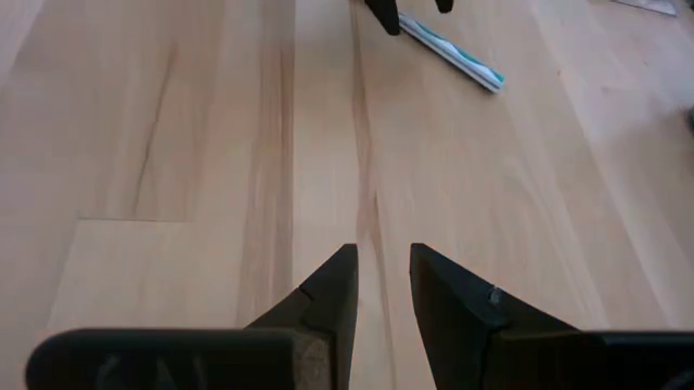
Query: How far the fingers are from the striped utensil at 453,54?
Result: 0.214 m
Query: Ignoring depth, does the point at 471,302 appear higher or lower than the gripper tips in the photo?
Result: lower
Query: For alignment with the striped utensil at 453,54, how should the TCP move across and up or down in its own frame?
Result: 0.069 m right, 0.063 m up
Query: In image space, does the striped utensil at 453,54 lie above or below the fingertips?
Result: above
